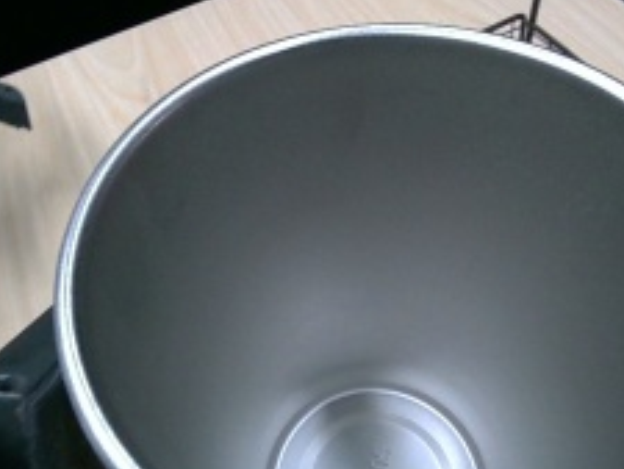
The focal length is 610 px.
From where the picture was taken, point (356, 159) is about 0.099 meters away.
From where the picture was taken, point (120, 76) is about 0.449 meters away.
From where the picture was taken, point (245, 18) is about 0.472 meters away.
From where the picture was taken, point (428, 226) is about 0.107 meters away.
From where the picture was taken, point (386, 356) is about 0.126 meters away.
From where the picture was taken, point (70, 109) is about 0.436 meters away.
